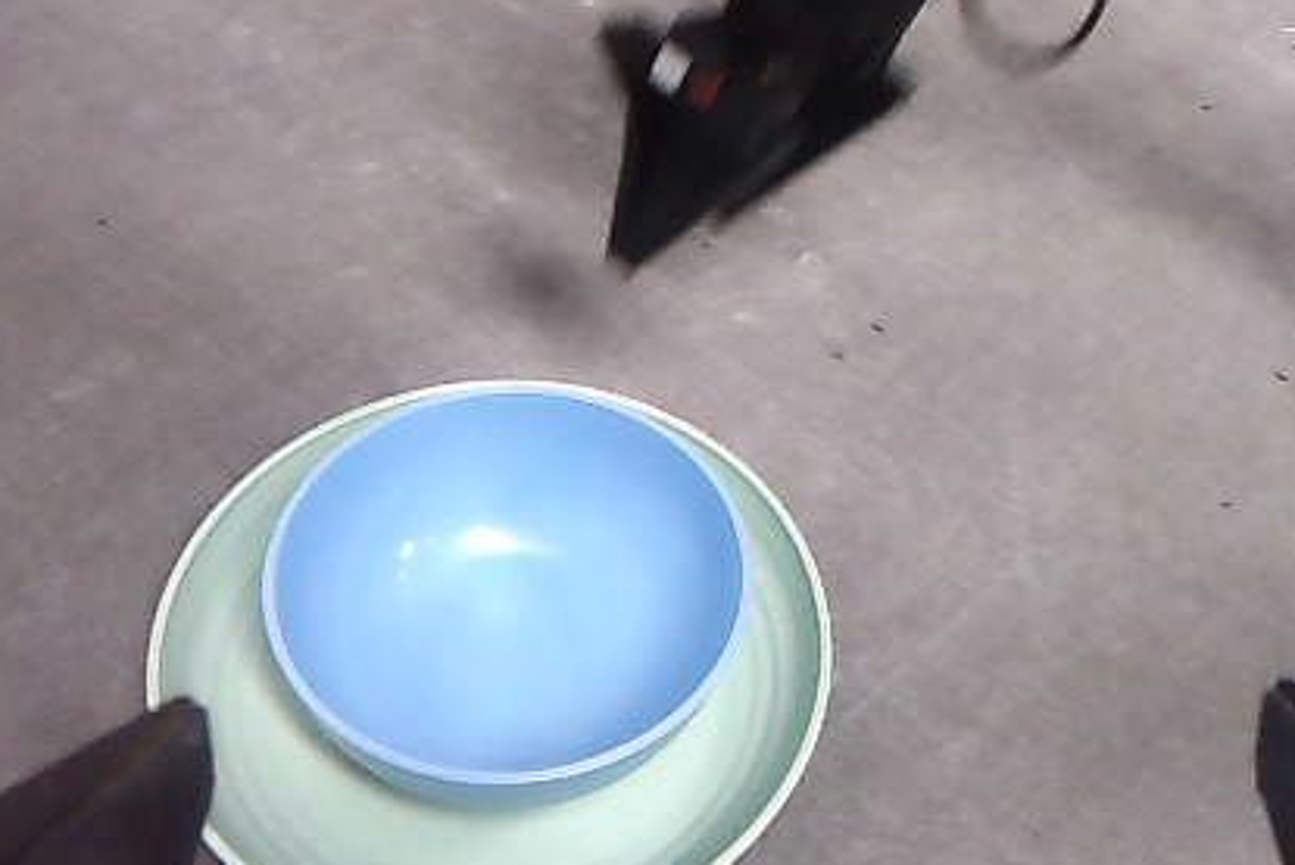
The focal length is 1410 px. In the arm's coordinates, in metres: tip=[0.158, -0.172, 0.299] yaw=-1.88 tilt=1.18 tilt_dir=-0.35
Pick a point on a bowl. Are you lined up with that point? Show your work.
Bowl: pixel (500, 576)
Spot straight below the gripper: below the image
Error right in the image ≈ -0.059 m
Error up in the image ≈ 0.226 m
Image right, in the arm's axes = (cos(yaw), sin(yaw)) = (cos(-1.88), sin(-1.88)) = (-0.304, -0.953)
Image up, in the arm's axes = (-sin(yaw), cos(yaw)) = (0.953, -0.304)
Move = error right × image right + error up × image up = -0.059 × (-0.304, -0.953) + 0.226 × (0.953, -0.304) = (0.233, -0.012) m
Target = tip + move = (0.158, -0.172) + (0.233, -0.012) = (0.391, -0.184) m
Length of the move = √(0.233² + (-0.012)²) = 0.233 m
Lined up (within 0.02 m)? 0.233 ≥ 0.02, so no
